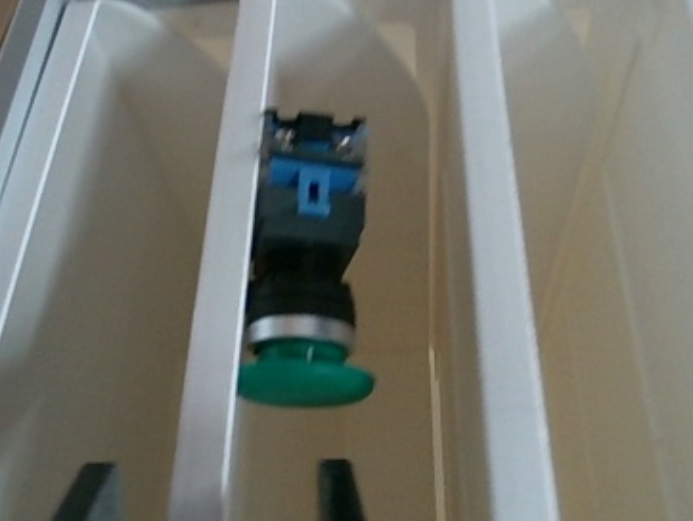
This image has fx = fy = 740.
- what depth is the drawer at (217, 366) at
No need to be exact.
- 7 inches.
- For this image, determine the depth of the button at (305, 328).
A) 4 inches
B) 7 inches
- B
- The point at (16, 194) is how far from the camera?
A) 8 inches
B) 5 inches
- A
